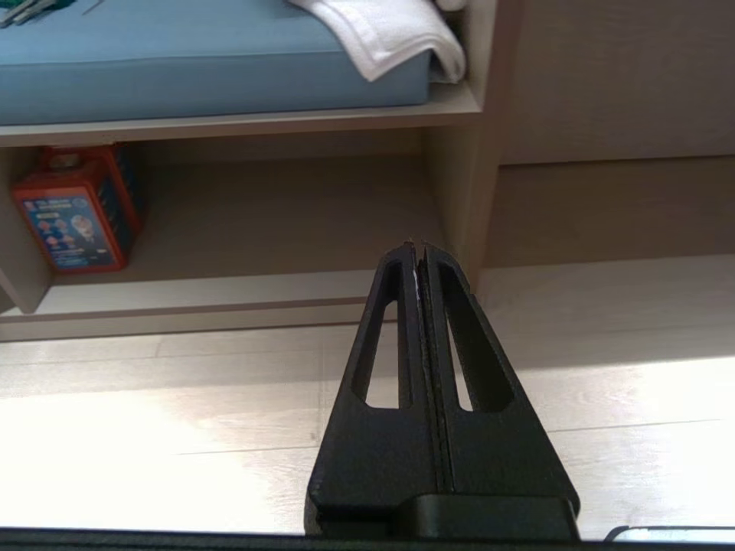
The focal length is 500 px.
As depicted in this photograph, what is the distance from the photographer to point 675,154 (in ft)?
4.385

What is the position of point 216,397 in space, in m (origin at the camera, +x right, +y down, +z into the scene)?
(-0.260, 0.211, 0.860)

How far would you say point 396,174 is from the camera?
1.199m

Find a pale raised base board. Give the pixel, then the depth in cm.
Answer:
(187, 295), 93.6 cm

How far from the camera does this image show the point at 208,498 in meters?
0.734

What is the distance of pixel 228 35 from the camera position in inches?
26.07

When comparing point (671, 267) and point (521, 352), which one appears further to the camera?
point (671, 267)

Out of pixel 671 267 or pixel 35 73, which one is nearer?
pixel 35 73

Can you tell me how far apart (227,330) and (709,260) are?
3.385 ft

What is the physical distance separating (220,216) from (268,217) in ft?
0.355

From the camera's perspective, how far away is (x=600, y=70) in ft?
3.864

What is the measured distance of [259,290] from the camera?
3.089 ft

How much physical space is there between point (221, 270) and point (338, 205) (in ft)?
0.988

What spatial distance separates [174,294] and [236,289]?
115 mm

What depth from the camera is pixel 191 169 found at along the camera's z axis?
123.6 cm

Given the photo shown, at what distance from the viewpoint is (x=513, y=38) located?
620 millimetres

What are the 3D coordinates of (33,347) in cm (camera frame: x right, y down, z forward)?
(-63.5, 13.8, 94.7)

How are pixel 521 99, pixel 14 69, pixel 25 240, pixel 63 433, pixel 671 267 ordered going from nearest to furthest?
pixel 14 69
pixel 63 433
pixel 25 240
pixel 671 267
pixel 521 99
